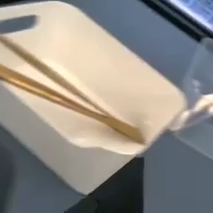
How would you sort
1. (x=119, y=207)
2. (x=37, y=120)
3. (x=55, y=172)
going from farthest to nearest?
1. (x=55, y=172)
2. (x=37, y=120)
3. (x=119, y=207)

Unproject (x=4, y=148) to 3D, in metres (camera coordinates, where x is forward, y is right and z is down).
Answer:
(0.292, -0.094, 0.039)

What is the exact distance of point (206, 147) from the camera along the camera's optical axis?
0.383 m

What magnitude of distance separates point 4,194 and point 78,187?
0.205 feet

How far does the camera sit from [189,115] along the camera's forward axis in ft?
1.205

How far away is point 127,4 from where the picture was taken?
648mm

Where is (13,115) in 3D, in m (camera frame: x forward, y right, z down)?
(0.285, -0.083, 0.009)

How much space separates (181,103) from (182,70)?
0.244 metres

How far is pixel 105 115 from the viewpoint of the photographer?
32.9 centimetres

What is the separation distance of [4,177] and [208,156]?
0.258 meters

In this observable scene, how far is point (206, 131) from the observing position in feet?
1.209

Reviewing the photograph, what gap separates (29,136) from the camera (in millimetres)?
287

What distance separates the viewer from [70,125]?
33.8cm

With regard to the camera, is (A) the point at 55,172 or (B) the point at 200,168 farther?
(B) the point at 200,168

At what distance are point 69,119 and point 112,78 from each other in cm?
7.3

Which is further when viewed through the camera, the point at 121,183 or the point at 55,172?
the point at 55,172

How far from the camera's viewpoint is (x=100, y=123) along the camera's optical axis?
356 mm

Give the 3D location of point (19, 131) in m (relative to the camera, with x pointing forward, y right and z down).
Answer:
(0.294, -0.080, 0.024)

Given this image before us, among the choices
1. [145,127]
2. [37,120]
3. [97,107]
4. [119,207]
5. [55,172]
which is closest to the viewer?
[119,207]

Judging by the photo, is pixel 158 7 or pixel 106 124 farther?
pixel 158 7

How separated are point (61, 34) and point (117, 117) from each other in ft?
0.405

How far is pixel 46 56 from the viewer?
1.287 feet

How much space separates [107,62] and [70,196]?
0.165 metres
